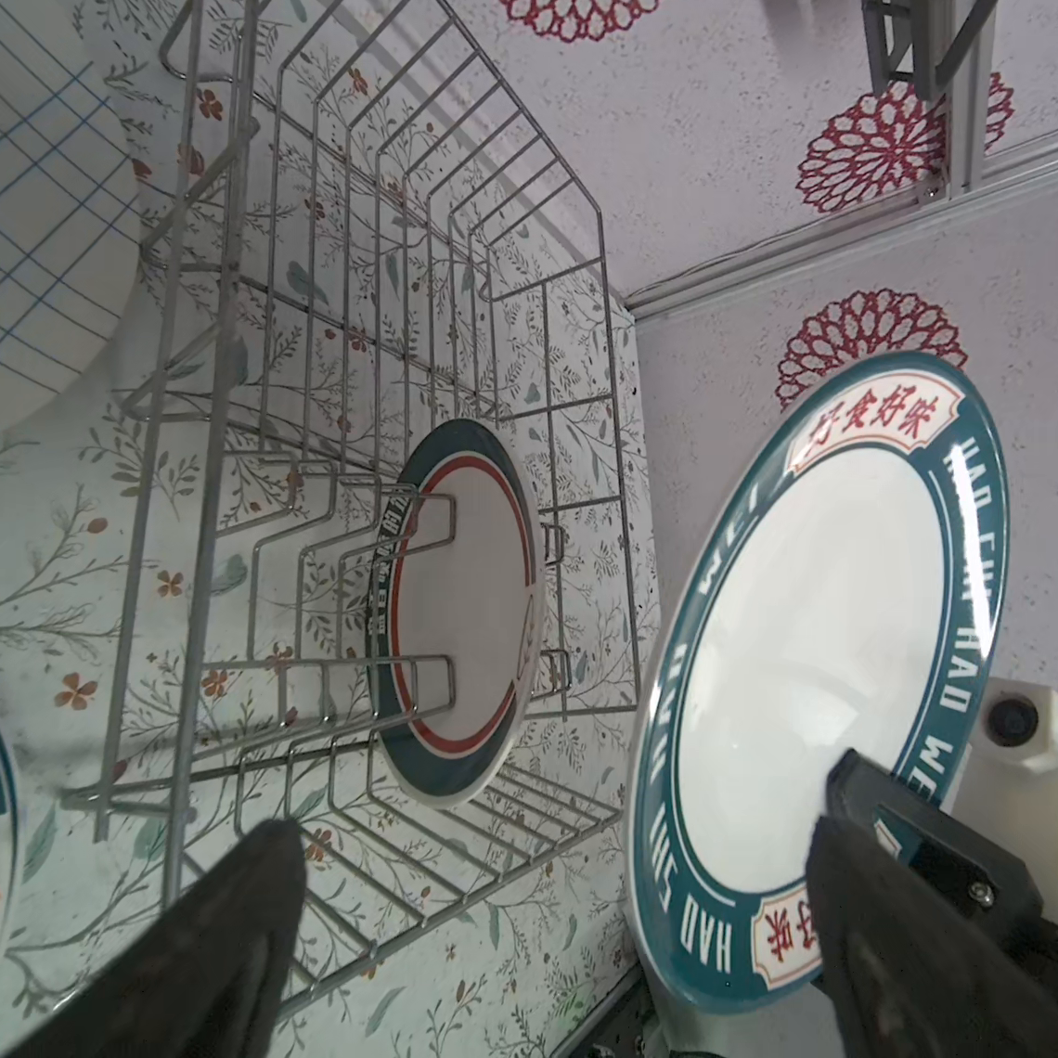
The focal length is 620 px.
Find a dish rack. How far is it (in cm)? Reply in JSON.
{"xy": [408, 189], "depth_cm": 49.5}
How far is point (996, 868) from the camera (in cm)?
20.9
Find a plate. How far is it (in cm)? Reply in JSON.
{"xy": [829, 642], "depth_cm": 20.6}
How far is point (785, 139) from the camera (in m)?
0.667
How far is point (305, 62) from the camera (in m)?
0.423
